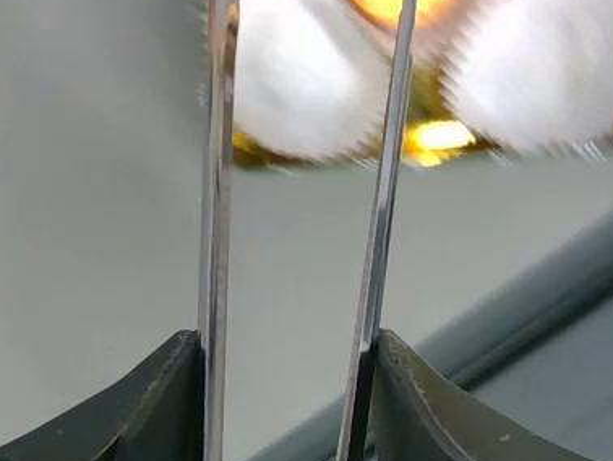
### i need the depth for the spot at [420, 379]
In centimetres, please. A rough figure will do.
About 11 cm.

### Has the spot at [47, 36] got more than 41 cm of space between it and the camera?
Nope.

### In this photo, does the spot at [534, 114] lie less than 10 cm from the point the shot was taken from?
Nope.

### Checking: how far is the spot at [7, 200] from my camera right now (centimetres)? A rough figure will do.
About 29 cm.

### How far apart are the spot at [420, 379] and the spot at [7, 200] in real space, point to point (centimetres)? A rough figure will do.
About 25 cm.

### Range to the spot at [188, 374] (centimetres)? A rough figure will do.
About 12 cm.

